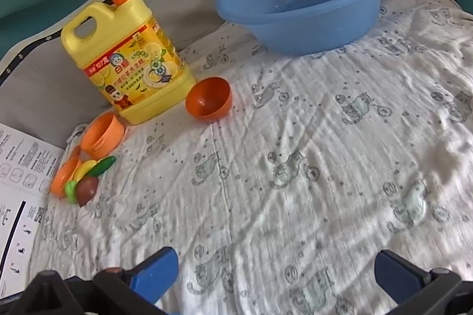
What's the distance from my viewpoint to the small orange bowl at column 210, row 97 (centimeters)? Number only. 41.3
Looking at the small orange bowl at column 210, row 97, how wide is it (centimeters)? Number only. 6.6
